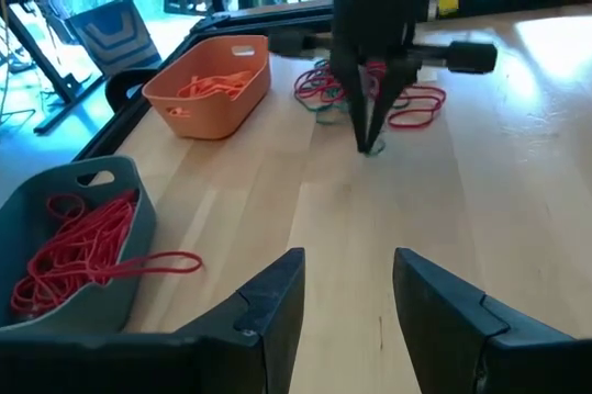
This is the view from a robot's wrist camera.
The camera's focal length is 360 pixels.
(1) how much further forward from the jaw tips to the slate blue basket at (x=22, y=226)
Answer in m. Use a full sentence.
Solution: The slate blue basket at (x=22, y=226) lies ahead of the gripper tips, along the gripper axis, by 0.168 m.
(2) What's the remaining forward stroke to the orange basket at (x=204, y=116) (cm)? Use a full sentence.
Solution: The axial distance from the jaws to the orange basket at (x=204, y=116) is 28.7 cm.
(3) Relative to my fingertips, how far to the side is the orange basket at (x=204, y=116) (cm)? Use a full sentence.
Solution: The off-center distance of the orange basket at (x=204, y=116) from the gripper centerline is 13.2 cm to the left.
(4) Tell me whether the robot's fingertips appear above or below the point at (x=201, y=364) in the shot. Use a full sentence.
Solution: The robot's fingertips appear above the point at (x=201, y=364) in the shot.
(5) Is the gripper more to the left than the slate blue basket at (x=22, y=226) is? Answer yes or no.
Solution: No
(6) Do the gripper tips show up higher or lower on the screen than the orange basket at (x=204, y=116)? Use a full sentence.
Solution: The gripper tips are lower in the frame.
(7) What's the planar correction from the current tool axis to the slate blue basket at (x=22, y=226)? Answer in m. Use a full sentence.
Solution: Aligning the claw with the slate blue basket at (x=22, y=226) in the end effector's frame takes 0.255 m to the left and 0.063 m down.
